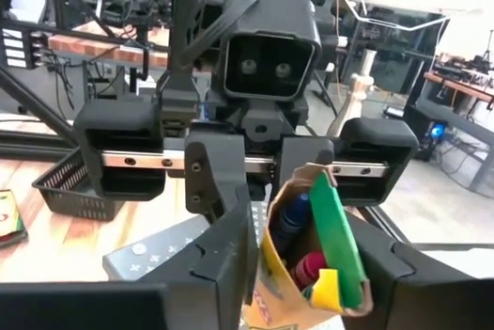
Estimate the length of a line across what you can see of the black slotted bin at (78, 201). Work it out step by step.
True size ≈ 10.7 cm
Edge pixels: (53, 166), (100, 220)
Size in pixels = √((100 − 53)² + (220 − 166)²) = 72 px
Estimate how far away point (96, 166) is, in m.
0.164
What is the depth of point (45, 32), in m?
1.535
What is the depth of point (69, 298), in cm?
3.3
